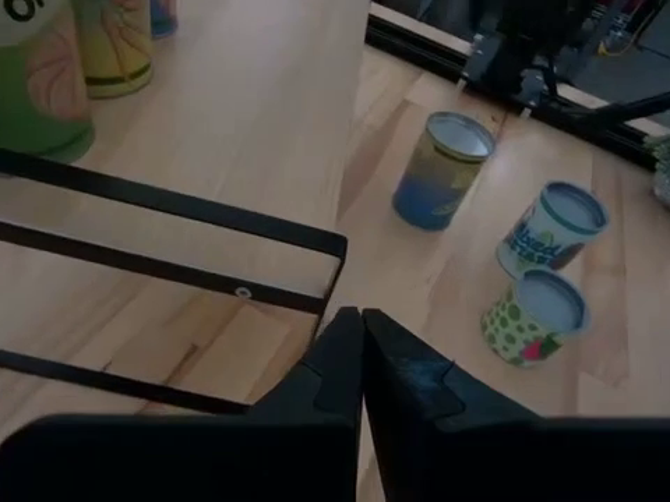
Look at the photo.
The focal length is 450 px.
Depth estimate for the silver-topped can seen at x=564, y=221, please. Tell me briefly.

The silver-topped can seen at x=564, y=221 has a depth from the camera of 15.4 inches.

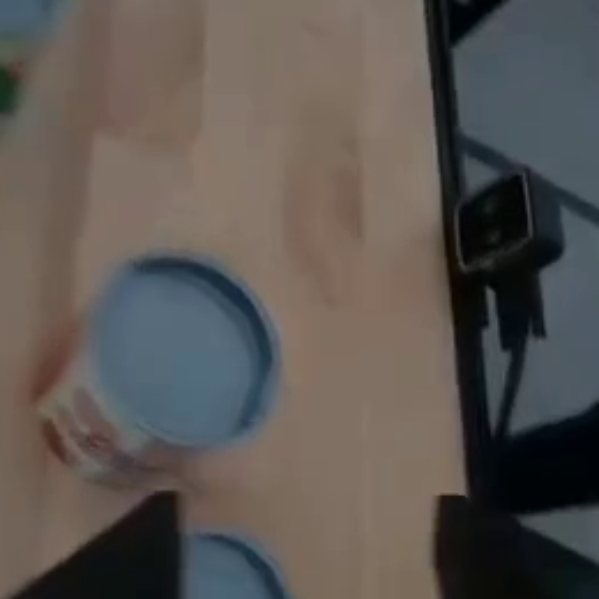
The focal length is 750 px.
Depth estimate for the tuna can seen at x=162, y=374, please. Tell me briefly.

The tuna can seen at x=162, y=374 has a depth from the camera of 9.1 inches.

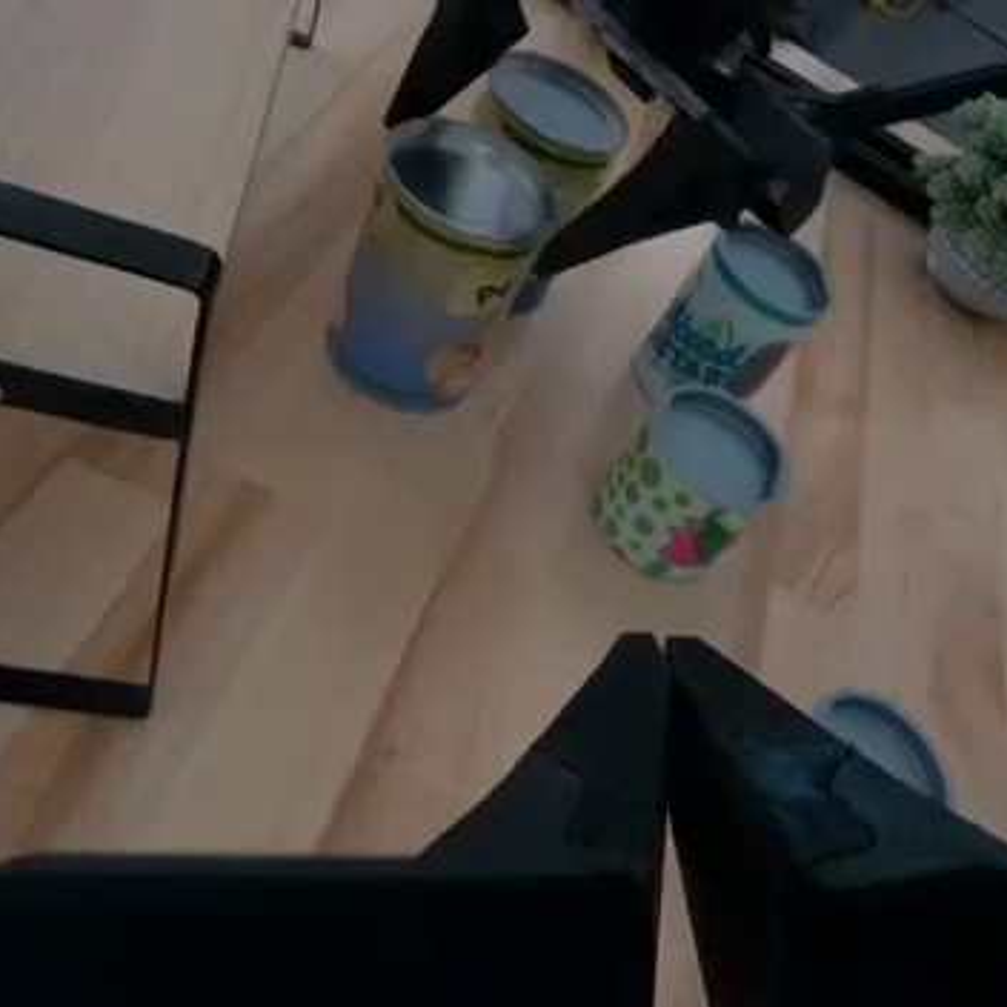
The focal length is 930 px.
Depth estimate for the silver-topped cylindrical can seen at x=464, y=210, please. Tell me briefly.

The silver-topped cylindrical can seen at x=464, y=210 has a depth from the camera of 13.1 inches.

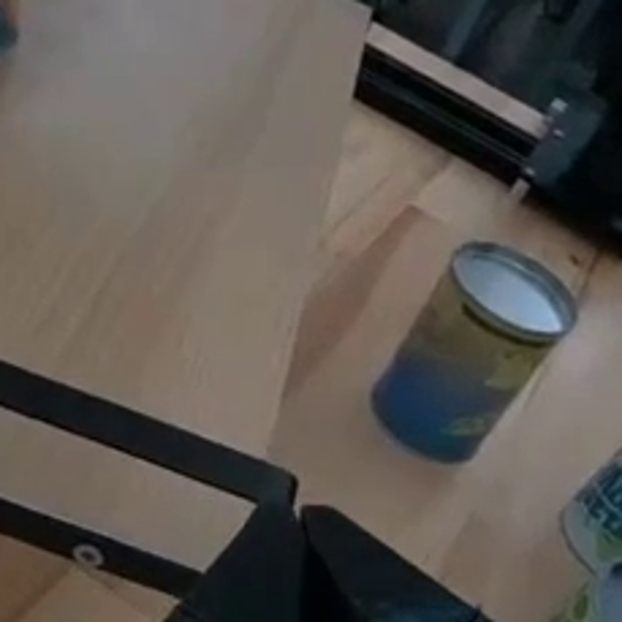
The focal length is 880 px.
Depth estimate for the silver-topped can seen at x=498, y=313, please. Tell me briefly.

The silver-topped can seen at x=498, y=313 has a depth from the camera of 16.2 inches.

